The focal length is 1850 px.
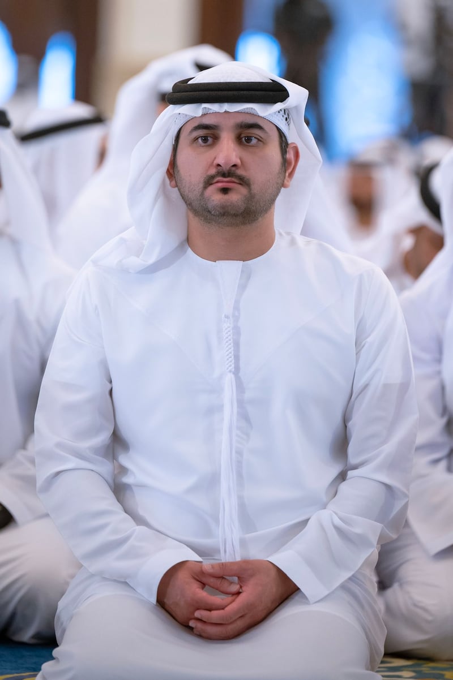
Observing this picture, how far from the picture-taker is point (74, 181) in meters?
11.5

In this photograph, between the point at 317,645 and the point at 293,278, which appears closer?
the point at 317,645

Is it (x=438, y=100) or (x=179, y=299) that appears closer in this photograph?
(x=179, y=299)

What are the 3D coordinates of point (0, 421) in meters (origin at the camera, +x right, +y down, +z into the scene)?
(-0.79, 0.28, 6.47)

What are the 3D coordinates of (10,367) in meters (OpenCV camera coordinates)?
(-0.76, 0.10, 6.52)

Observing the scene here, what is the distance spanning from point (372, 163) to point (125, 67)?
6143mm

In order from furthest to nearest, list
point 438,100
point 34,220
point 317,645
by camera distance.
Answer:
point 438,100
point 34,220
point 317,645

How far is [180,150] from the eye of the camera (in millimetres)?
5172

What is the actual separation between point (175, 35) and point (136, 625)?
18823 millimetres

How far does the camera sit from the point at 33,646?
571cm

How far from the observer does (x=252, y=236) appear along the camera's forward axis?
5.27 meters

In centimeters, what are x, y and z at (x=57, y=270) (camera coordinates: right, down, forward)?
(-64, -26, 696)

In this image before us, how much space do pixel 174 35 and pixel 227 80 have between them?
18.0 metres

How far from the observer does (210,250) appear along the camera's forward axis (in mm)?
5297

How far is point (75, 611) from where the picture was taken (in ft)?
15.6

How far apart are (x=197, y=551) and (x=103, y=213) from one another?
4507mm

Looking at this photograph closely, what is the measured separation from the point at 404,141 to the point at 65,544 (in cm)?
1921

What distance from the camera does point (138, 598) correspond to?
4.73 metres

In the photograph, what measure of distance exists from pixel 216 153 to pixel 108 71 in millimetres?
18140

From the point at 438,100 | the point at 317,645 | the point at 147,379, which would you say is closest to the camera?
the point at 317,645

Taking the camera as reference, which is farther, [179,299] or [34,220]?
[34,220]

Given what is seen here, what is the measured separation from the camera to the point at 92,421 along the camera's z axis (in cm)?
519

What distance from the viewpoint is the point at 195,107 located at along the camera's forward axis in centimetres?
506
